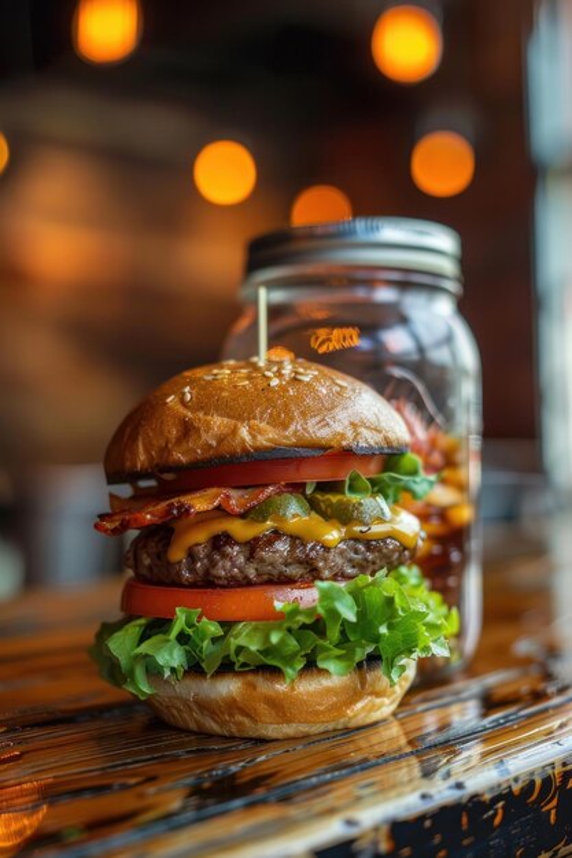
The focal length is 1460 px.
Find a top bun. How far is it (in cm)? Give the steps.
Position in the image: (250, 418)
Endpoints: (115, 432), (387, 405)
Size in the image = √((387 - 115)² + (432 - 405)²) = 273 px
True size ≈ 9.5 cm
Depth = focal length × true size / size in the image = 1460 × 9.5 / 273 = 50.8 cm
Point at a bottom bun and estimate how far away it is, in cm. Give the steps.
Position in the image: (277, 702)
Endpoints: (151, 705), (403, 694)
Size in the image = √((403 - 151)² + (705 - 694)²) = 252 px
True size ≈ 8.6 cm
Depth = focal length × true size / size in the image = 1460 × 8.6 / 252 = 49.8 cm
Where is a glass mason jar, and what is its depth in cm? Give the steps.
Position in the image: (397, 354)
Endpoints: (331, 226), (475, 646)
Size in the image = √((475 - 331)² + (646 - 226)²) = 444 px
True size ≈ 18.4 cm
Depth = focal length × true size / size in the image = 1460 × 18.4 / 444 = 60.5 cm
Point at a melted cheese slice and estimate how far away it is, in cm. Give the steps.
Position in the image: (291, 528)
Endpoints: (173, 533), (417, 528)
Size in the image = √((417 - 173)² + (533 - 528)²) = 244 px
True size ≈ 8.4 cm
Depth = focal length × true size / size in the image = 1460 × 8.4 / 244 = 50.3 cm
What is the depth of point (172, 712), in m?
0.51
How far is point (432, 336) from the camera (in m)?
0.61
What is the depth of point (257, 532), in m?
0.50
